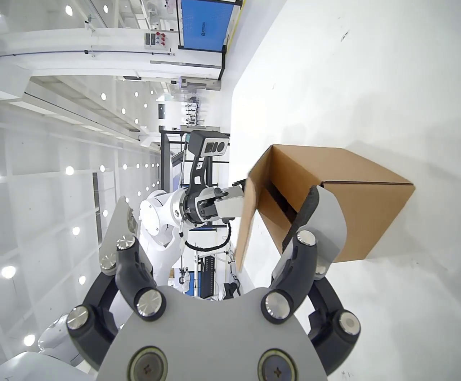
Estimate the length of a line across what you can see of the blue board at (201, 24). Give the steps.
Physical size ≈ 69.4 cm
Endpoints: (183, 23), (227, 27)
Apparent size = √((227 − 183)² + (27 − 23)²) = 44 px
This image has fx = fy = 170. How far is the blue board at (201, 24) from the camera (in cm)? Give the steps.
Depth = focal length × physical size / apparent size = 170 × 69.4 / 44 = 268.1 cm
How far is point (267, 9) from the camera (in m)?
1.623
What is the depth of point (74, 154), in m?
3.826
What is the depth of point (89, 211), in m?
4.210
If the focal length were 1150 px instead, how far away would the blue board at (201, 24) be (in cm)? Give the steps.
Depth = focal length × physical size / apparent size = 1150 × 69.4 / 44 = 1813.9 cm
